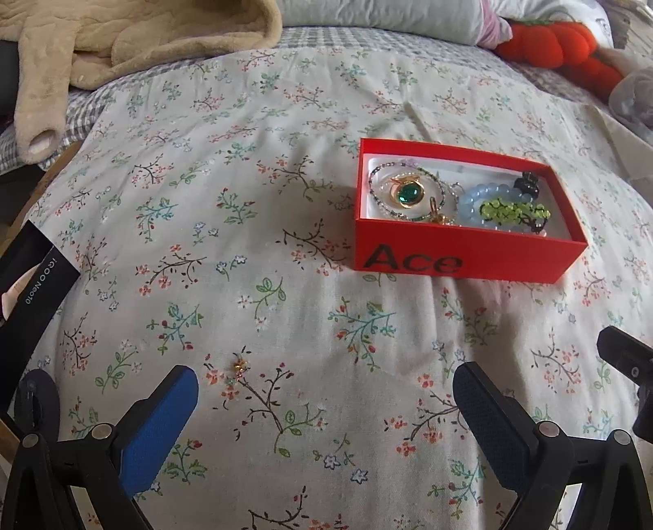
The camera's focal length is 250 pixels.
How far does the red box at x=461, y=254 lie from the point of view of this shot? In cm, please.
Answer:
19.4 centimetres
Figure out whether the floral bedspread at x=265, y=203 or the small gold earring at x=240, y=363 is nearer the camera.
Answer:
the small gold earring
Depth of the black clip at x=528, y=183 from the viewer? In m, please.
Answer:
0.200 metres
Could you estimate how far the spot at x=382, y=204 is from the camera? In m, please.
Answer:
0.206 metres
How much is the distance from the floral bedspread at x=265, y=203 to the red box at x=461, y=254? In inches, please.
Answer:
6.6 inches
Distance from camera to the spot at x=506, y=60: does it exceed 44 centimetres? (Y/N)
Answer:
Y
